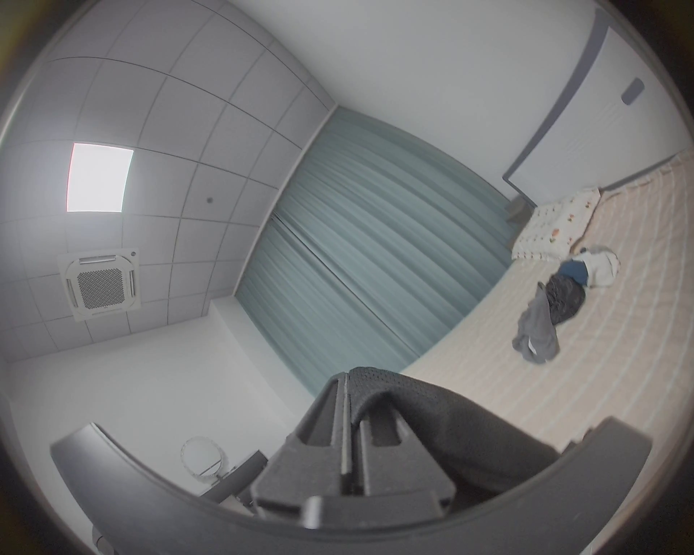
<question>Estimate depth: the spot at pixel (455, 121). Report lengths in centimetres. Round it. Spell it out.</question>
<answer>Ninety-five centimetres.</answer>
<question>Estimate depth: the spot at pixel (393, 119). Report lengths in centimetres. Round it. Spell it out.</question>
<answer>One hundred forty-nine centimetres.</answer>
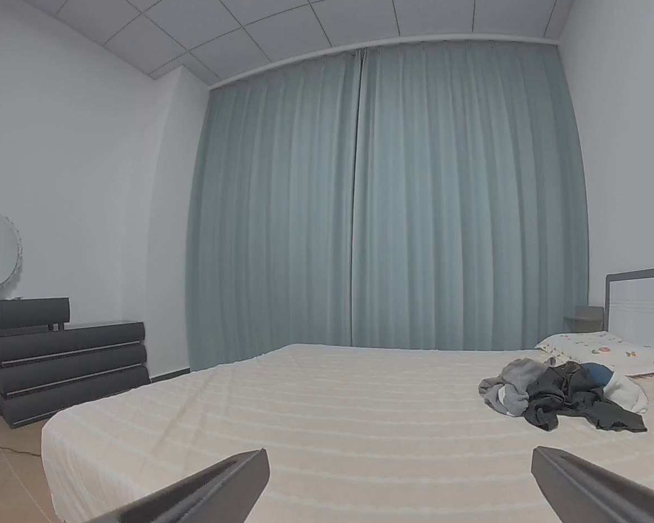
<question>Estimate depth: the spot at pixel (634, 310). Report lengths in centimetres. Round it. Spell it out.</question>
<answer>Eighty-eight centimetres.</answer>
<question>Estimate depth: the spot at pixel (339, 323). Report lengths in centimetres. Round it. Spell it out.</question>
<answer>Two hundred five centimetres.</answer>
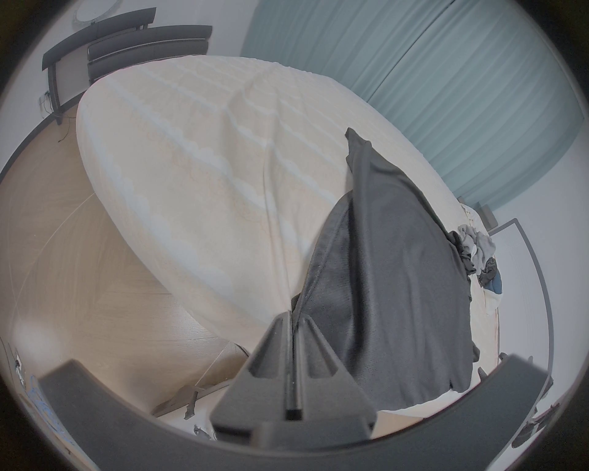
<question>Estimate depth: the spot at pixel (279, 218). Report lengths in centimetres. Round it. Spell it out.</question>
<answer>Fourteen centimetres.</answer>
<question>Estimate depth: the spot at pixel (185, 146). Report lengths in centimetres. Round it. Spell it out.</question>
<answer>Thirteen centimetres.</answer>
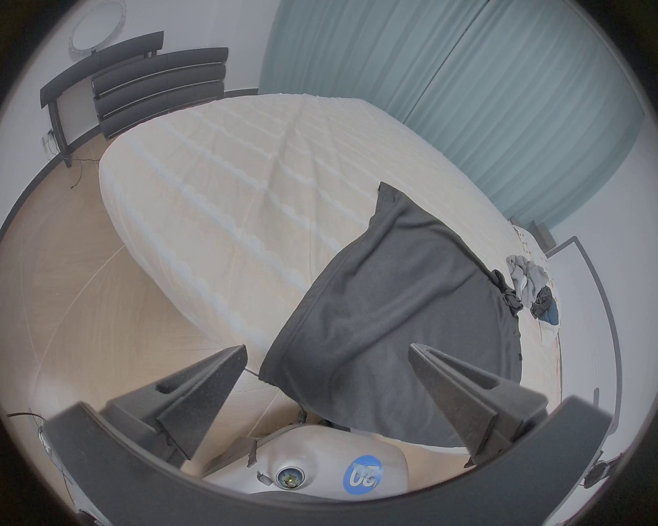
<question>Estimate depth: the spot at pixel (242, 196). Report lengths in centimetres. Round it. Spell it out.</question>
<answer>Twenty-two centimetres.</answer>
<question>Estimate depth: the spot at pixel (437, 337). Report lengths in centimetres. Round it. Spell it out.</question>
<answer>Twenty-two centimetres.</answer>
